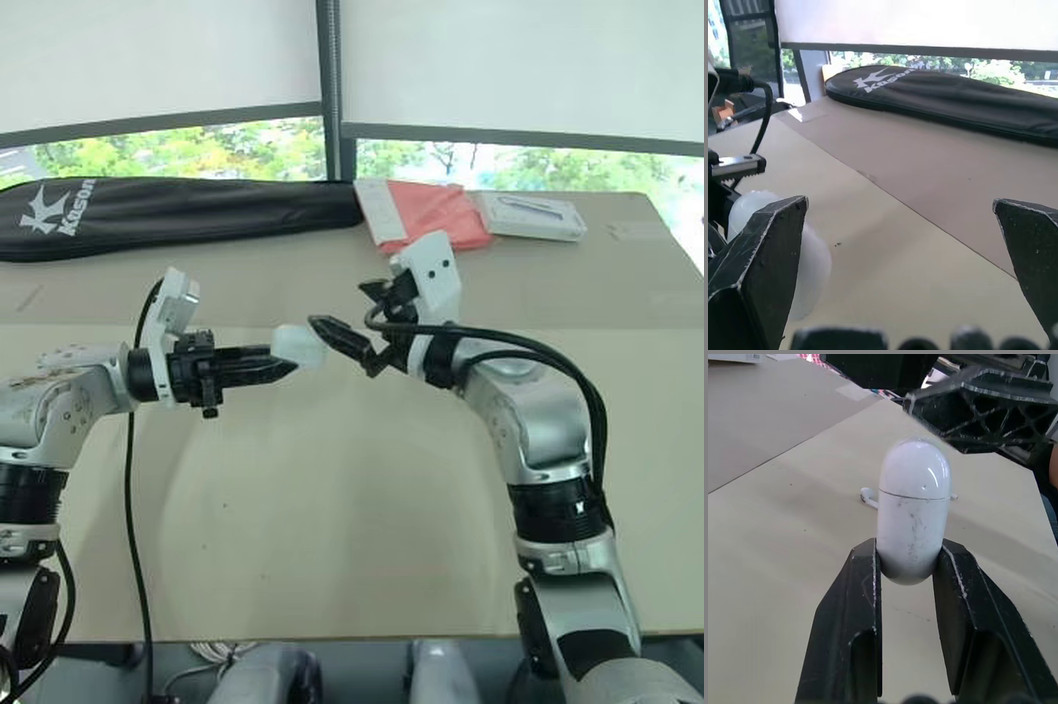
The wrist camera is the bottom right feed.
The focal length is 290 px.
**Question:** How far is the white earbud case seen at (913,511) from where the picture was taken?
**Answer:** 79 millimeters.

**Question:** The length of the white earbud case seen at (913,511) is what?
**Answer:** 43 millimeters.

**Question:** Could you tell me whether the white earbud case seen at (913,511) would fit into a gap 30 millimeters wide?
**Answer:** Yep.

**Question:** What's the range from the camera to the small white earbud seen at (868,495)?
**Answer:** 316 millimeters.

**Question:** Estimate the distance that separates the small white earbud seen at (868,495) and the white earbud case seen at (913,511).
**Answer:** 241 millimeters.

